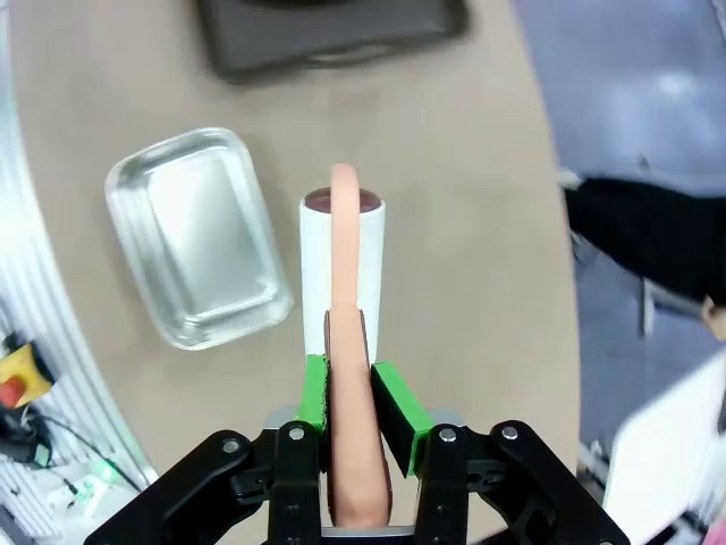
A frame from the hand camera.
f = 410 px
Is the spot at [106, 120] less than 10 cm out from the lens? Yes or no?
no
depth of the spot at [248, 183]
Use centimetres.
I'd estimate 34.1 cm.
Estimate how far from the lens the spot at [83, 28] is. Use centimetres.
The depth is 30.6 cm.
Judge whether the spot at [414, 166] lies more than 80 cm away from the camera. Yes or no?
no
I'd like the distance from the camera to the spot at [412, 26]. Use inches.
It's roughly 14.9 in from the lens.
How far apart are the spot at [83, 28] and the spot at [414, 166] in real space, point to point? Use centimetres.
Around 40.6 cm.
